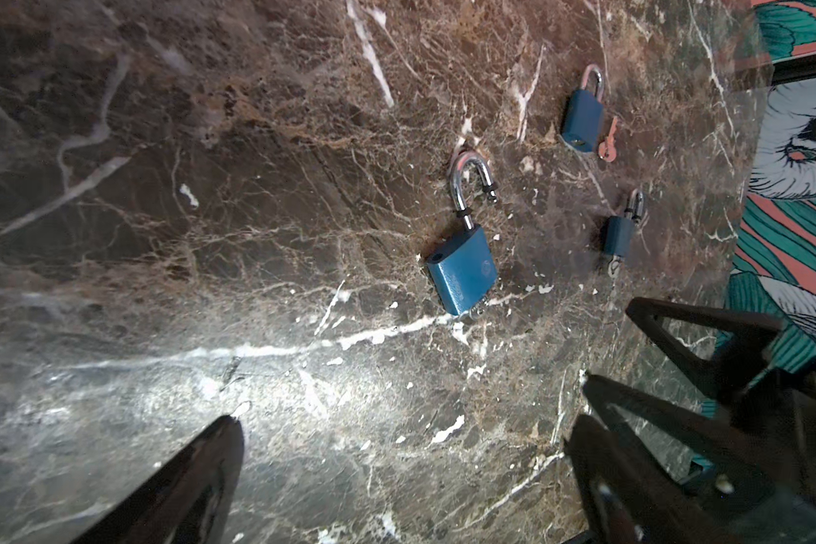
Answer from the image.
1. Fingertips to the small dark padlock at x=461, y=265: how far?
12.4cm
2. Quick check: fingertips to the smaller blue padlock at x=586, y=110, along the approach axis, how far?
22.0cm
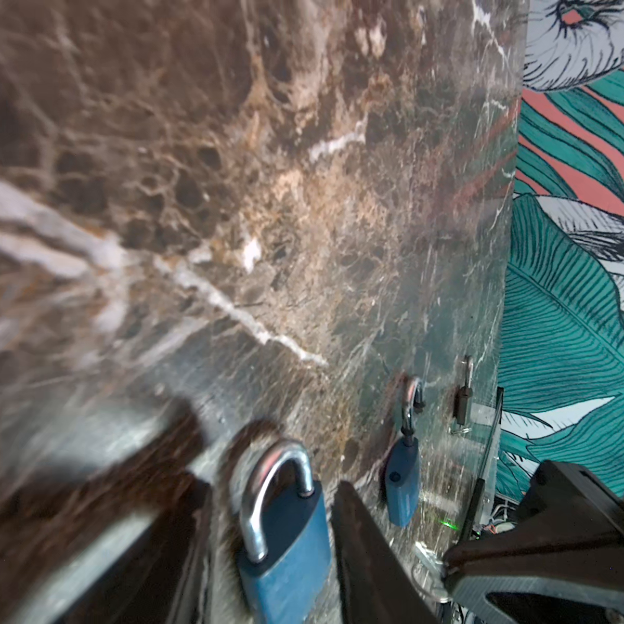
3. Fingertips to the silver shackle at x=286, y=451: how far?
1.8cm
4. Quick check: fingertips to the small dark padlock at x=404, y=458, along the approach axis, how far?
8.7cm
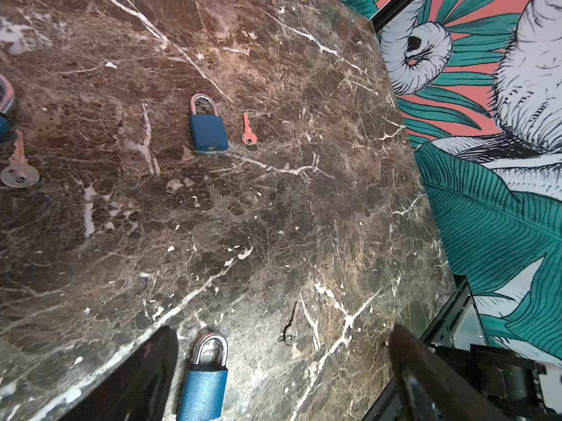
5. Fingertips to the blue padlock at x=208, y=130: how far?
22.5cm
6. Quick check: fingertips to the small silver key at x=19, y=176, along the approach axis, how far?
10.4cm
